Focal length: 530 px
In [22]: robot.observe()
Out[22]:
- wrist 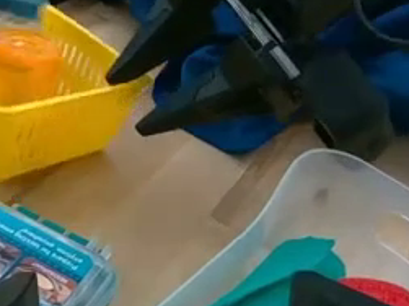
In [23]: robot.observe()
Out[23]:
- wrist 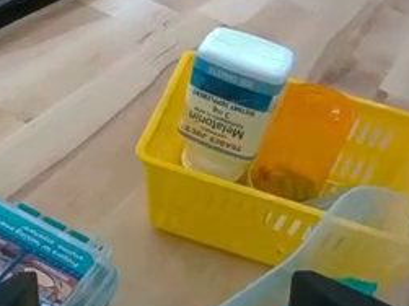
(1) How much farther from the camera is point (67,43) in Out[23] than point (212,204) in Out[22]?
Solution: 9.6 cm.
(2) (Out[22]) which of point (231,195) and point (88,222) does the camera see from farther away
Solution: Point (231,195).
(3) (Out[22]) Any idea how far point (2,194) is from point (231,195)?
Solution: 13.6 cm.
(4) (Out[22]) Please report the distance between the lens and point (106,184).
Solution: 30.8 cm.
